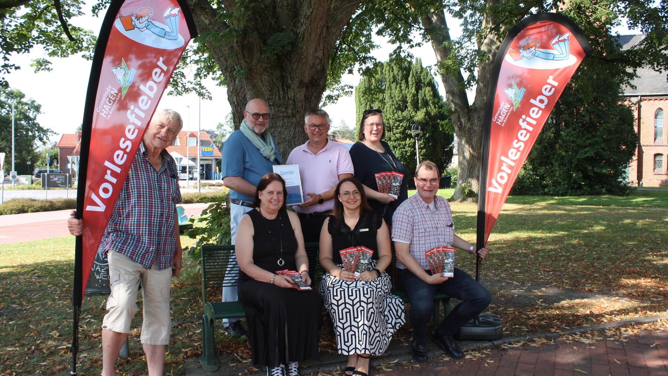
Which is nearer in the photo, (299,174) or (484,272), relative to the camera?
(299,174)

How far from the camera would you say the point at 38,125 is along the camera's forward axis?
66188mm

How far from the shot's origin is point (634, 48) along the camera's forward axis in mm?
9516

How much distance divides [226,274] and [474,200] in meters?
17.0

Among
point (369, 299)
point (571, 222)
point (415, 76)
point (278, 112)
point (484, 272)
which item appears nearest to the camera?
point (369, 299)

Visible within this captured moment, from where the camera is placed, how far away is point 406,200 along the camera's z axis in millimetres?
4215

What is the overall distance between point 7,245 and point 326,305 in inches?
419

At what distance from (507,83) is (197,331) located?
3.64 m

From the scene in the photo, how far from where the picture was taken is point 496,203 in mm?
4426

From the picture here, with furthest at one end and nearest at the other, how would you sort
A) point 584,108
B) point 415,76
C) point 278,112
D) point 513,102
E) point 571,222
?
point 415,76 → point 584,108 → point 571,222 → point 278,112 → point 513,102

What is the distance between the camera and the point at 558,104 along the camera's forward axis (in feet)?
79.0

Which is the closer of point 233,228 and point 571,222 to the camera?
point 233,228

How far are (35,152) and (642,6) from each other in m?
75.0

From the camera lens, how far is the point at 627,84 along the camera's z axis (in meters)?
11.3

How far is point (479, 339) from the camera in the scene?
4191 millimetres

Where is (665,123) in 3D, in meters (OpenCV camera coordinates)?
(28.69, -5.61, 41.66)

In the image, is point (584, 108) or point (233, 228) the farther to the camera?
point (584, 108)

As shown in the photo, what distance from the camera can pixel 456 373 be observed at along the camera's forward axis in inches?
141

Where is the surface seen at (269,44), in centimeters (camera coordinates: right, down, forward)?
(-70, -156, 523)

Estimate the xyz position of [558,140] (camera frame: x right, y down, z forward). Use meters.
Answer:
(11.52, -2.42, 24.75)

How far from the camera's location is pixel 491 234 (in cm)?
1130

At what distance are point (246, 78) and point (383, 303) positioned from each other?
9.68 ft

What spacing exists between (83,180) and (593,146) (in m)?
25.3
